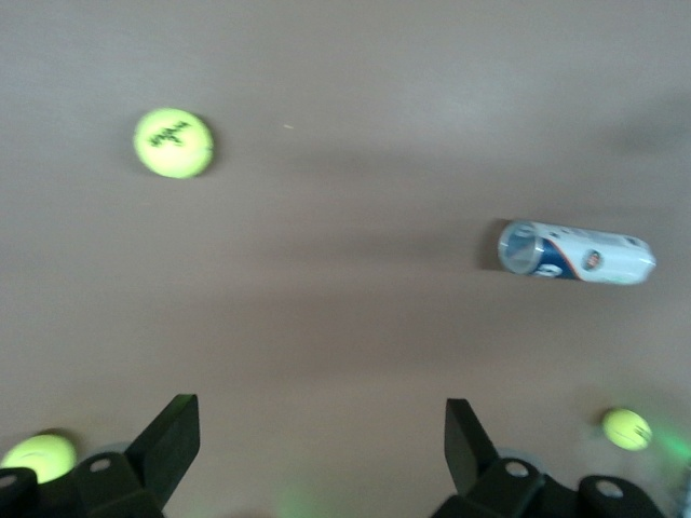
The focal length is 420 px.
Is the tennis ball seen at [174, 142] sitting left or right of the fingertips?
=> My answer: left.
How far must the end effector move forward until its tips are level with the tennis ball seen at [174, 142]? Use m.
=> 0.251 metres ahead.
How much do I need to move up or down, in my own frame, to center the gripper on the tennis ball seen at [174, 142]? Use m.
=> Target offset 0.157 metres up.
